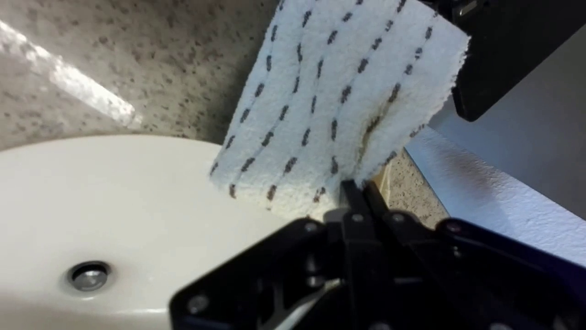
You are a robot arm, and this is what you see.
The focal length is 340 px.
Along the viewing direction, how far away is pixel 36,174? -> 21.1 centimetres
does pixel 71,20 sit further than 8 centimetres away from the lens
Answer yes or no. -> yes
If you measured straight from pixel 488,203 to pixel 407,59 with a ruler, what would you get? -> 60.8 centimetres
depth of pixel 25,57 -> 17.5 centimetres
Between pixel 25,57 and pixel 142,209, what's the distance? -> 12.6 centimetres
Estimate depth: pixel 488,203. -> 65.4 centimetres
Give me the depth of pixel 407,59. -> 15.5 centimetres
